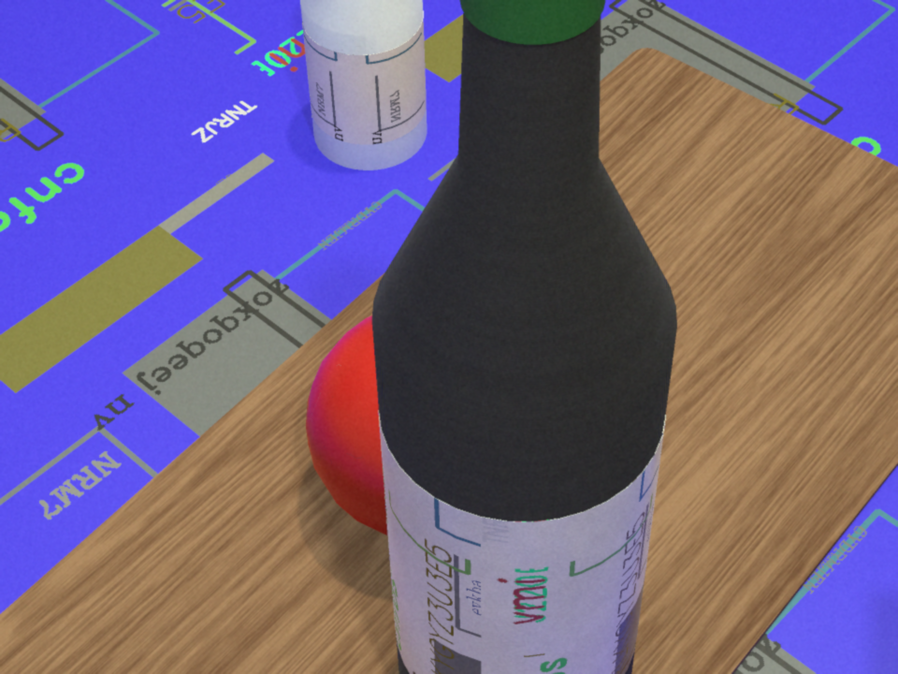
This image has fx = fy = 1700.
I'd like the distance from the camera to the spot at (815, 410). (in cm)
Answer: 63.7 centimetres
What is the distance between the camera and the spot at (340, 70) (cm)?
Answer: 68.9 centimetres
What's the distance from my viewpoint to the spot at (602, 576) (cm)?
Answer: 45.7 centimetres
Determine whether the spot at (77, 131) or the spot at (400, 564) is closer to the camera.
Answer: the spot at (400, 564)
What is the depth value of the spot at (489, 657) (cm)?
Answer: 47.9 centimetres
How far does the spot at (580, 280) lie from the point of view of this shot (cm)?
Answer: 38.4 centimetres
Give me the direct distance from the spot at (602, 576) to the spot at (815, 410). (in cm)
Answer: 20.7 centimetres
